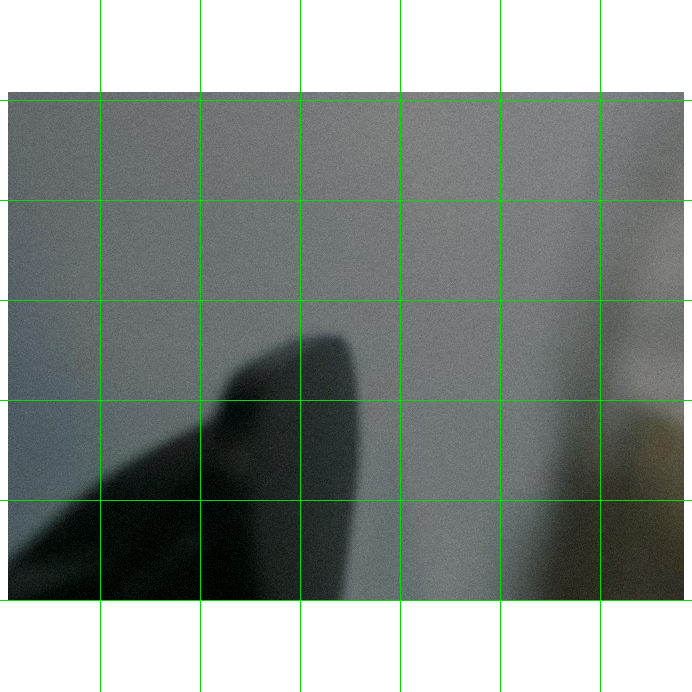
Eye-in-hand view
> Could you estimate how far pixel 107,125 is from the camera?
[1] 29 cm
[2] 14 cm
[2] 14 cm
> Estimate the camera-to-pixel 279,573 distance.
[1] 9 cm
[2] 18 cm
[1] 9 cm
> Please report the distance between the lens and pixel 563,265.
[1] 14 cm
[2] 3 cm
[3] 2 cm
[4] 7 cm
[1] 14 cm
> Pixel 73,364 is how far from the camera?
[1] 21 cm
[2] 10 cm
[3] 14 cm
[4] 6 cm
[3] 14 cm
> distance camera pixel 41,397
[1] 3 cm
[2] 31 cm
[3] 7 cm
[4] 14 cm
[4] 14 cm
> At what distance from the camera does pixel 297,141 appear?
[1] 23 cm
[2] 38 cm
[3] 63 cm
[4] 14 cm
[4] 14 cm
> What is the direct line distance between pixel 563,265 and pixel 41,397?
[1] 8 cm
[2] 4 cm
[1] 8 cm
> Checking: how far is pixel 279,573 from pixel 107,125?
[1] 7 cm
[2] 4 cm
[1] 7 cm
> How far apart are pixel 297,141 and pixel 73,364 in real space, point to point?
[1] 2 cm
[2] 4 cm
[2] 4 cm
